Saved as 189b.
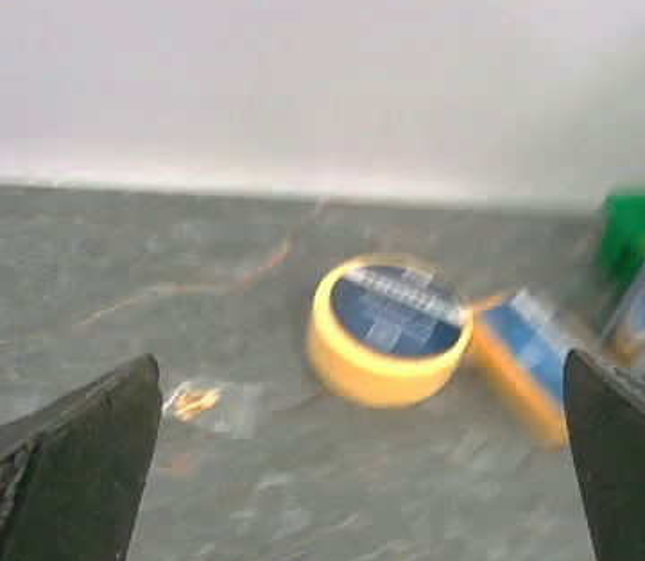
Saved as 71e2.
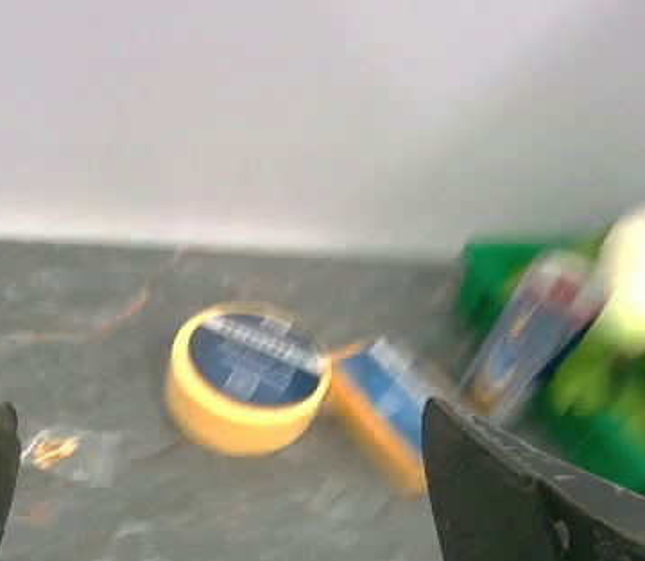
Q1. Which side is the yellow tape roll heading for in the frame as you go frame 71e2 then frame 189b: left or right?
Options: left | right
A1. right

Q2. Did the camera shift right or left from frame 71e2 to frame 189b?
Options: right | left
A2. left

